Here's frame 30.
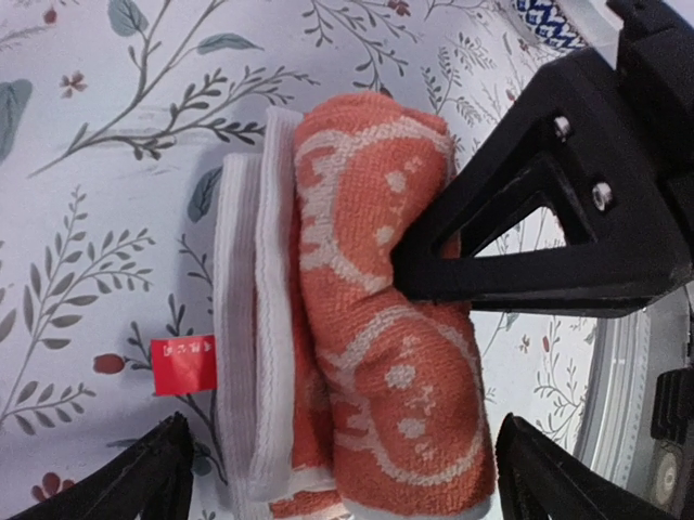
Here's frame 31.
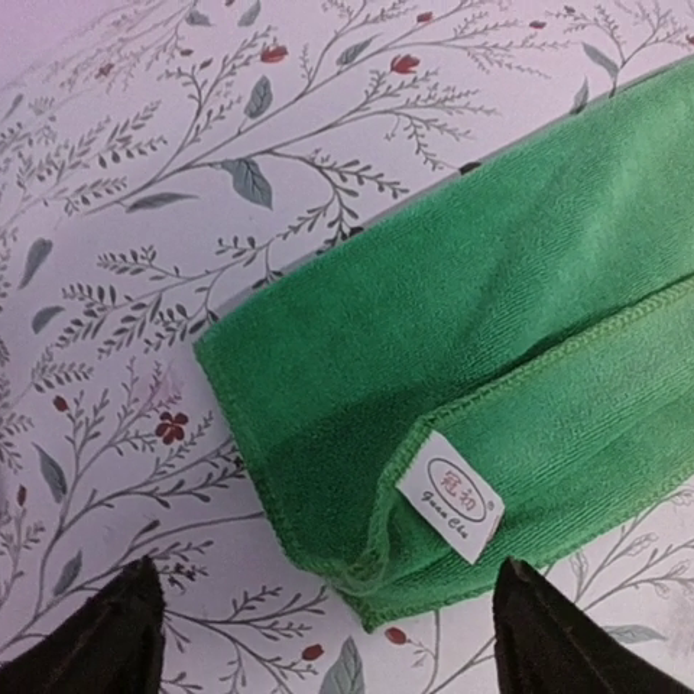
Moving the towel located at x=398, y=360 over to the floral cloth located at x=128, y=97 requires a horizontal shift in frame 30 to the left.
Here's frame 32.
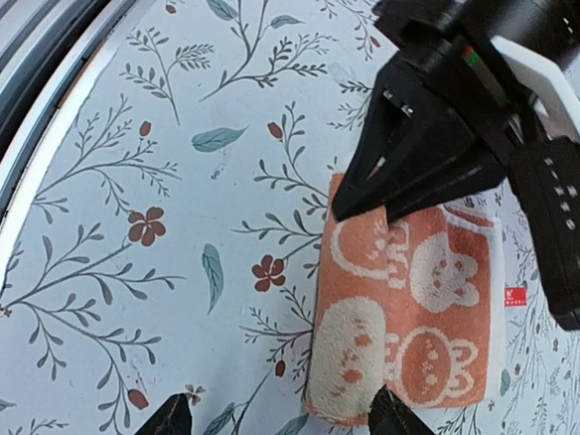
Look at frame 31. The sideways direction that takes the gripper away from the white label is left.
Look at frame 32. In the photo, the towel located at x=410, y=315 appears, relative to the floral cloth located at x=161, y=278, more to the right.
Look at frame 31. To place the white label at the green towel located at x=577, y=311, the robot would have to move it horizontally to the right in the image.
